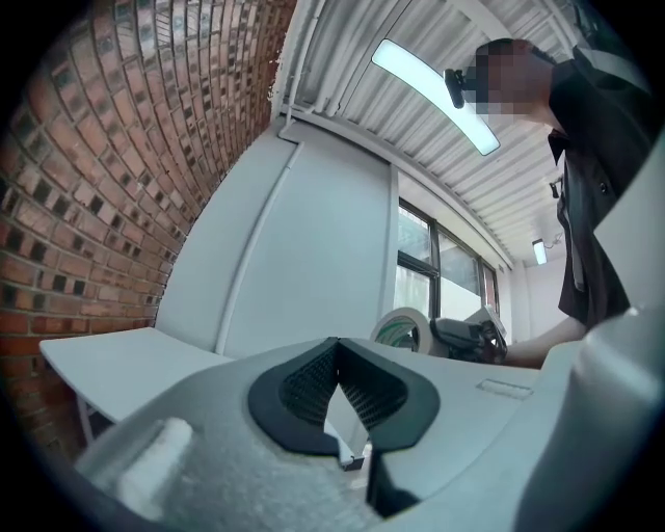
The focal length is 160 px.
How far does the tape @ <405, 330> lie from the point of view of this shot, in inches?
About 9.1 inches

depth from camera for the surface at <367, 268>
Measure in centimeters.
About 108.4 centimeters

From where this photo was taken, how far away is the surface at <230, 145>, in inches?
About 30.0 inches

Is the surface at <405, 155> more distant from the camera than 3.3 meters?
No

